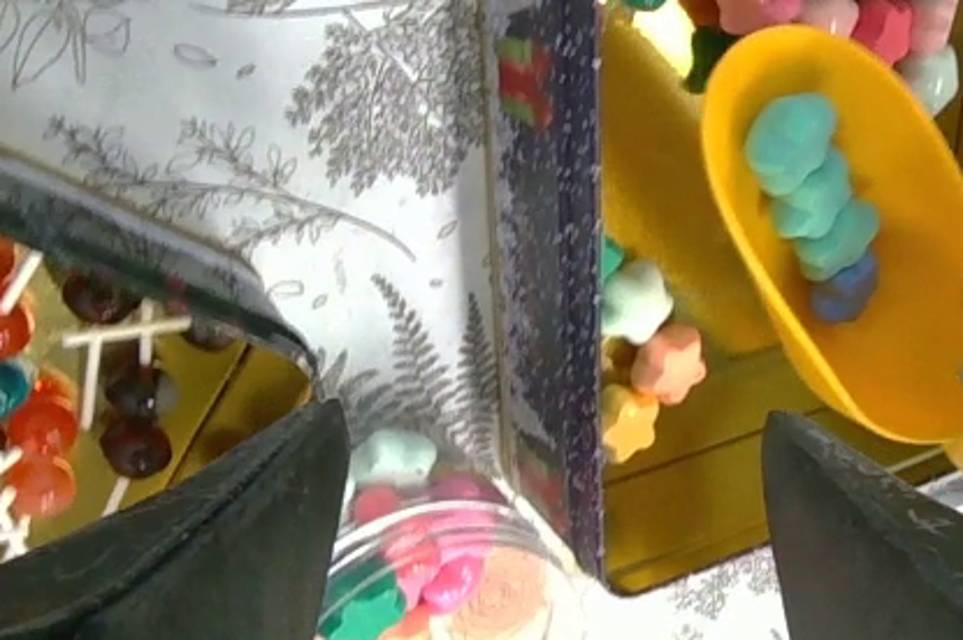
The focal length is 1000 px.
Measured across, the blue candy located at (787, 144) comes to 2.3 cm.
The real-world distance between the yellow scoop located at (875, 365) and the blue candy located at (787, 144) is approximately 7.4 cm.
